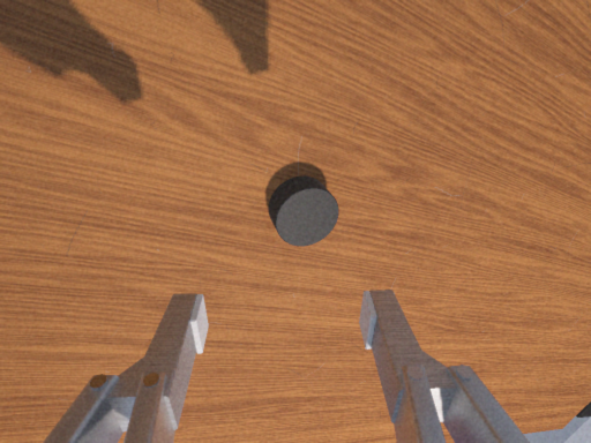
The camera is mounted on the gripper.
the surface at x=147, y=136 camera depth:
220 mm
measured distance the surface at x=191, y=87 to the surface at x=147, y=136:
41 mm
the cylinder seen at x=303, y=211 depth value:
256 mm
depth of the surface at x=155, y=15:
191 mm
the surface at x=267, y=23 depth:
210 mm
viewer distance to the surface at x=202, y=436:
387 mm
